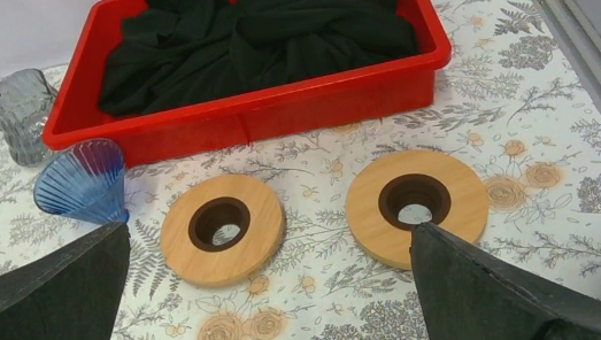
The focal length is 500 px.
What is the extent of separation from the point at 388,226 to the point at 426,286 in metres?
0.295

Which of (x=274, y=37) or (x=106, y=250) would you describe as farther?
(x=274, y=37)

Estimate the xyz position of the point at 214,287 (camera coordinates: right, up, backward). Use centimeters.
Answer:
(-8.0, -10.8, -45.3)

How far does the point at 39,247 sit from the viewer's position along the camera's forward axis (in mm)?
529

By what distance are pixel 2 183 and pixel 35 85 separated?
0.138 metres

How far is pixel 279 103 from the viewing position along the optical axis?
0.494 m

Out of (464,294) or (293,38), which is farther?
(293,38)

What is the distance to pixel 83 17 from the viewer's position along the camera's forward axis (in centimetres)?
73.4

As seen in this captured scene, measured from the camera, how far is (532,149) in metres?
0.480

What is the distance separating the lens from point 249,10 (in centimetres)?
59.9

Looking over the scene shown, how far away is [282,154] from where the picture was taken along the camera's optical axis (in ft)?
1.776

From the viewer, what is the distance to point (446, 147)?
502mm

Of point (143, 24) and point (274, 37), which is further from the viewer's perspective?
point (143, 24)

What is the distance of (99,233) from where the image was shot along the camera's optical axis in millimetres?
129

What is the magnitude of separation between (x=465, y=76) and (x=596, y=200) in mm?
195

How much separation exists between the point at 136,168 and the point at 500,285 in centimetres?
53.6

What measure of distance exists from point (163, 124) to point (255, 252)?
0.555 ft

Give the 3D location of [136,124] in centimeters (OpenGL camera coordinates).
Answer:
(-17.0, 4.7, -50.4)

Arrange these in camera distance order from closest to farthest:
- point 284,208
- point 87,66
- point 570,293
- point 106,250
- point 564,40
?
1. point 570,293
2. point 106,250
3. point 284,208
4. point 564,40
5. point 87,66

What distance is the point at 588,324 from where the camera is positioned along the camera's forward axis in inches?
2.93

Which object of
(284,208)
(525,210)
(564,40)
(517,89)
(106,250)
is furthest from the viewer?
(564,40)

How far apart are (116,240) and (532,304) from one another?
0.103 meters

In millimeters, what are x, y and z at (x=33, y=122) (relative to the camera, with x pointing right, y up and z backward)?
(-320, 57, -576)
